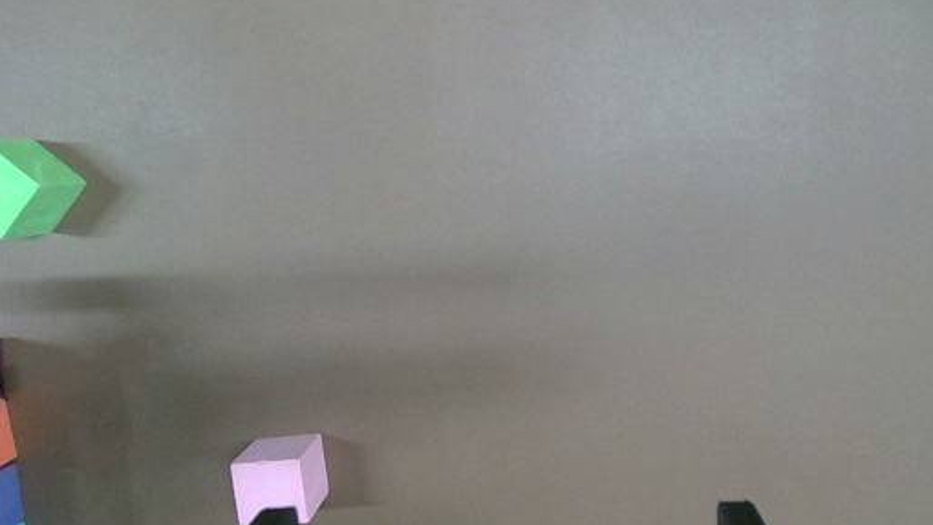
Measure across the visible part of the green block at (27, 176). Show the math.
Physical span ≈ 8.3 cm
Edge pixels: (27, 139), (27, 236)
Apparent span = 236 - 139 = 97 px
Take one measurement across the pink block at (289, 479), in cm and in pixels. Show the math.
Physical span ≈ 7.9 cm
Edge pixels: (234, 484), (327, 476)
Apparent span = sqrt((327 - 234)^2 + (484 - 476)^2) = 93 px
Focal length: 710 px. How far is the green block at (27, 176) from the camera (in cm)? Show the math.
Distance = focal length * physical span / apparent span = 710 * 8.3 / 97 = 60.8 cm
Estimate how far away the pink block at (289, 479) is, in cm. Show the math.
Distance = focal length * physical span / apparent span = 710 * 7.9 / 93 = 60.3 cm
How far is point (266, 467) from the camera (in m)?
0.601
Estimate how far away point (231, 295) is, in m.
0.651
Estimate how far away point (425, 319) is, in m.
0.651
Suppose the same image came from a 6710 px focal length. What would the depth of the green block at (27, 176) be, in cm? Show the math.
Distance = focal length * physical span / apparent span = 6710 * 8.3 / 97 = 574.2 cm
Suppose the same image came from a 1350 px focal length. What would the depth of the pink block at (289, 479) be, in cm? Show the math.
Distance = focal length * physical span / apparent span = 1350 * 7.9 / 93 = 114.7 cm
